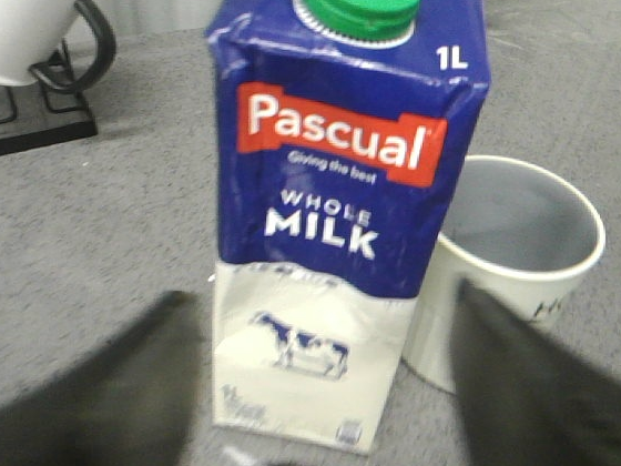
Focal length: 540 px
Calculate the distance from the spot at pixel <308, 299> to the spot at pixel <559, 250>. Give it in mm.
135

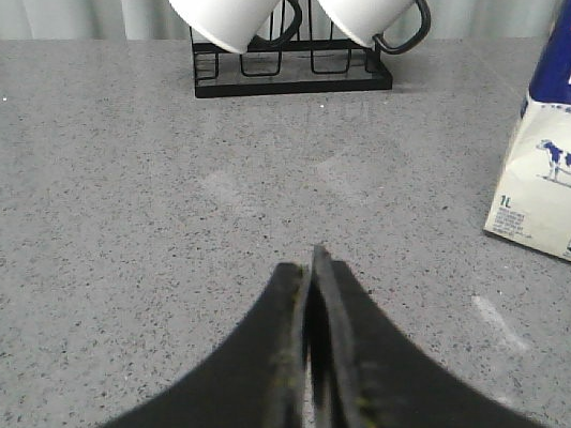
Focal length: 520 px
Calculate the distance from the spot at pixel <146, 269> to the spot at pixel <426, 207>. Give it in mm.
220

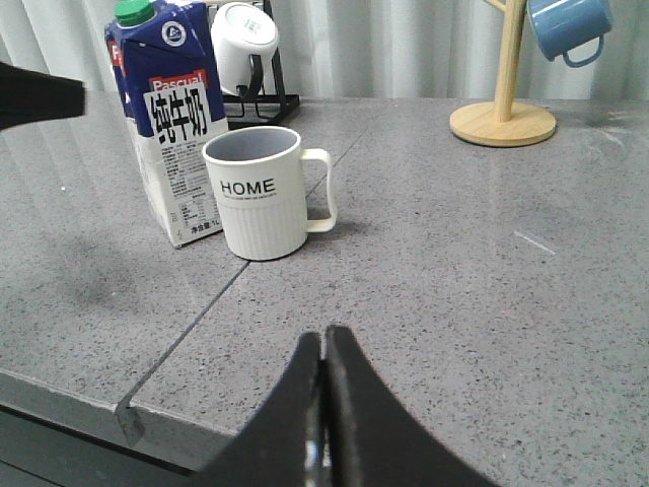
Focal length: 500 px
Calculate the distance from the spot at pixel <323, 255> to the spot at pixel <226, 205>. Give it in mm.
94

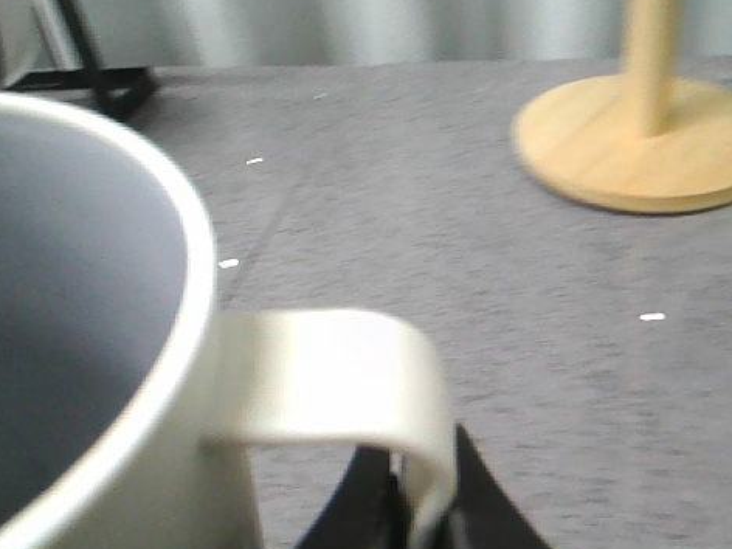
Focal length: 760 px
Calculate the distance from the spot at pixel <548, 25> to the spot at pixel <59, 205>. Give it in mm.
462

